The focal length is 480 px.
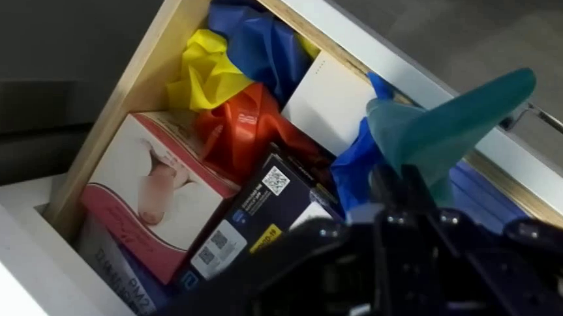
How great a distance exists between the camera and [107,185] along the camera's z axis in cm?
51.6

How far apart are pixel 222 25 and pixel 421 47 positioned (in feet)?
2.69

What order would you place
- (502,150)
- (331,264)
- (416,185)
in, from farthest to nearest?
(502,150)
(416,185)
(331,264)

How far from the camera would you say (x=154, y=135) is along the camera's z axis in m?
0.49

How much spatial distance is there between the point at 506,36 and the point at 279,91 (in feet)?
2.81

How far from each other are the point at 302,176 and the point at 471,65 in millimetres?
864

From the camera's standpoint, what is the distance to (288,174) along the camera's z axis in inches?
16.67

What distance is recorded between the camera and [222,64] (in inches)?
18.43

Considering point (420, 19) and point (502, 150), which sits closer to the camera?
point (502, 150)

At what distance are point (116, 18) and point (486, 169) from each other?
612mm

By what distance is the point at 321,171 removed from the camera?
45.1 centimetres

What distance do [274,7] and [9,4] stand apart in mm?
350

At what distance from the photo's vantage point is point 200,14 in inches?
18.84

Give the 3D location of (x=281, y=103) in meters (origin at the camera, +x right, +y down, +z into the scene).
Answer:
(0.000, -0.052, 0.461)

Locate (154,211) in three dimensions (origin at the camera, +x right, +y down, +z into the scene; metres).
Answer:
(-0.128, 0.054, 0.496)

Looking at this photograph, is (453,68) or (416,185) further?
(453,68)

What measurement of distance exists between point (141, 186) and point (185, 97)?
0.346 feet

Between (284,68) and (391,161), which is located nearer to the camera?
(391,161)

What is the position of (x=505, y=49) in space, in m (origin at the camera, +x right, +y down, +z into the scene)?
(0.526, -0.255, 1.094)

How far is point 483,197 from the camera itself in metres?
0.38

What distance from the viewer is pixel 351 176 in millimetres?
419

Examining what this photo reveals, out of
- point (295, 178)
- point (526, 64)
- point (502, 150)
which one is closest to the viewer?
point (502, 150)

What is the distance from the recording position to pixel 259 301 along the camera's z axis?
9.7 centimetres
